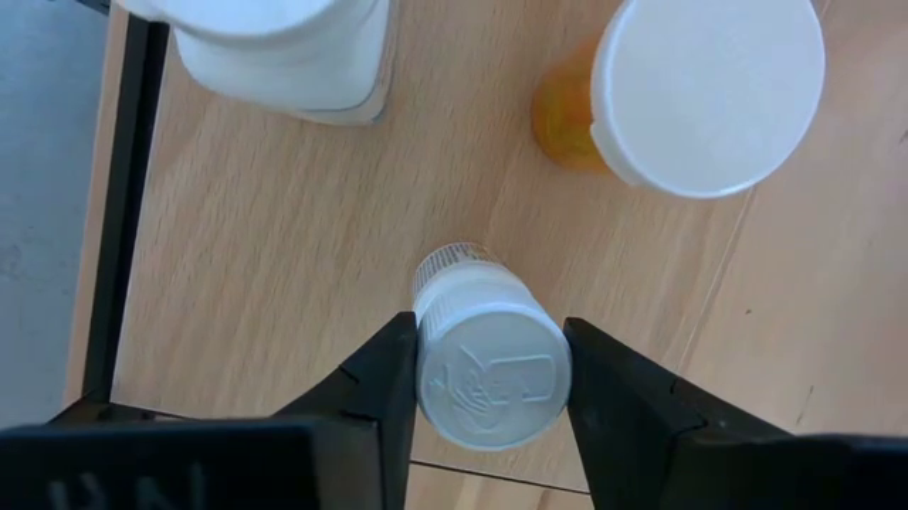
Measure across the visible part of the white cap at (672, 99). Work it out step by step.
Actual span ≈ 4.6 cm
Endpoints: (590, 99), (819, 99)
Span in pixels = 819 − 590 = 229 px
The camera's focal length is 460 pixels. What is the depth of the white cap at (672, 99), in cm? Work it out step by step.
Depth = focal length × actual span ÷ span in pixels = 460 × 4.6 ÷ 229 = 9.2 cm
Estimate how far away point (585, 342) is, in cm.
8.9
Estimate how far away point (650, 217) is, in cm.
20.7
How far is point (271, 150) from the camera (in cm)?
17.2
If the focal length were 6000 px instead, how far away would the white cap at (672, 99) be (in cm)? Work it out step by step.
Depth = focal length × actual span ÷ span in pixels = 6000 × 4.6 ÷ 229 = 120.5 cm
